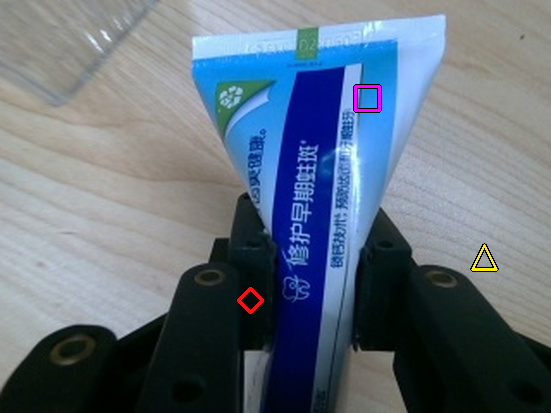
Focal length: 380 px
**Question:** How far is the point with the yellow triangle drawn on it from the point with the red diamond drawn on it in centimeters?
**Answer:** 11.6 cm

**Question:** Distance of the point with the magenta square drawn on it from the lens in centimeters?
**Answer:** 7.9 cm

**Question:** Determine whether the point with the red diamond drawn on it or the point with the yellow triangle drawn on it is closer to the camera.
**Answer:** the point with the red diamond drawn on it

